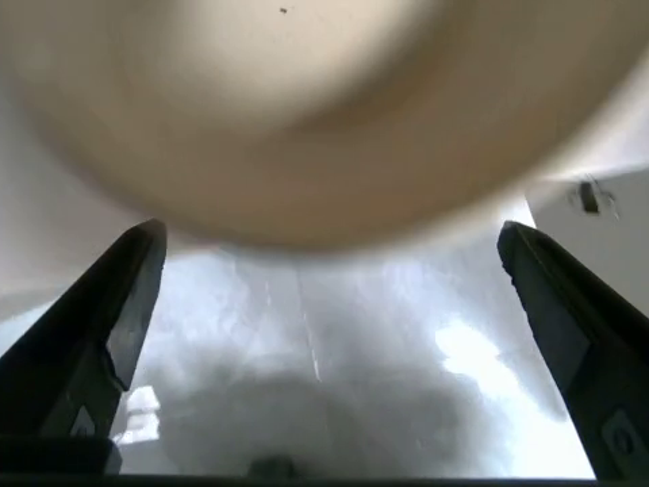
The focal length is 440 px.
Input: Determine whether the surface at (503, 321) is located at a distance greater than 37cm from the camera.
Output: yes
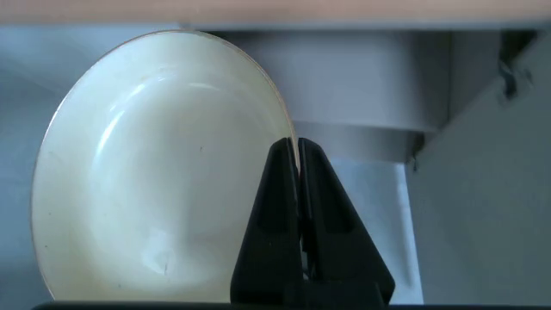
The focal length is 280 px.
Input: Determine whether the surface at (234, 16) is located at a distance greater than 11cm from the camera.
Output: yes
